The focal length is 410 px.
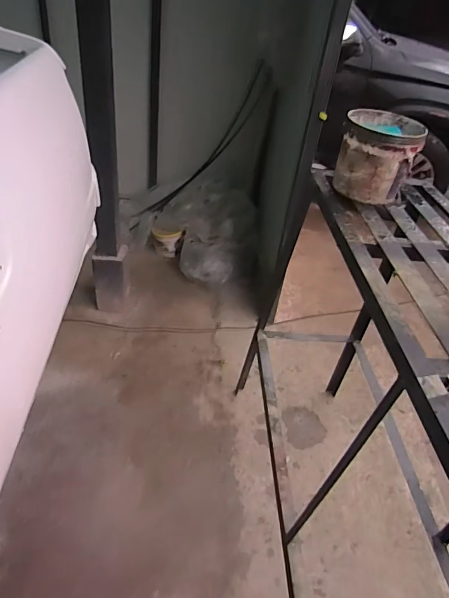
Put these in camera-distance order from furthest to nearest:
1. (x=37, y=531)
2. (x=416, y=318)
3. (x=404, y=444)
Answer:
(x=37, y=531)
(x=404, y=444)
(x=416, y=318)

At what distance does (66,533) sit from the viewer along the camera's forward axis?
154.2 centimetres

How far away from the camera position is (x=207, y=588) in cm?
139.4

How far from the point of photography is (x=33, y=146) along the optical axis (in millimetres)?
843

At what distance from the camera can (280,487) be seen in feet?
4.082

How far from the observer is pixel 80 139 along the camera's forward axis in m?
1.085

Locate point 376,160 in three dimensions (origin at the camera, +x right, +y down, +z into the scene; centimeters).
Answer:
(37.5, -34.2, 100.0)

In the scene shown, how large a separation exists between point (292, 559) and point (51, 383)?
51.19 inches

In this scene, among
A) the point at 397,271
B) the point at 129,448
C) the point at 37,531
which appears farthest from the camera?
the point at 129,448

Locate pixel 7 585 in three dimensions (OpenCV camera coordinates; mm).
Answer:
(-701, 924, 1382)

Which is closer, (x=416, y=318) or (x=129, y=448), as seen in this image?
(x=416, y=318)

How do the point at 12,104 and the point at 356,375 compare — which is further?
the point at 356,375

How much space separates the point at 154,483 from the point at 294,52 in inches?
90.83

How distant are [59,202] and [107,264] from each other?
4.138ft

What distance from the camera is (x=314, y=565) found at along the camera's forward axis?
1.492 metres

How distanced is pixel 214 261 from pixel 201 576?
1.715 meters

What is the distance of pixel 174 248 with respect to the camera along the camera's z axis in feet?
9.280

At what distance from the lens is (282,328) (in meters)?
2.472

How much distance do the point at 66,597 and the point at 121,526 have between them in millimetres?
268

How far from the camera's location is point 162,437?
184.0 cm

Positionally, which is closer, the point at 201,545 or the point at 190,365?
the point at 201,545

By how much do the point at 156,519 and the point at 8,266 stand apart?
1.322 metres

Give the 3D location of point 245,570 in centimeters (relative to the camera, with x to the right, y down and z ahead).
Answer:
(7.4, 93.3, 145.8)
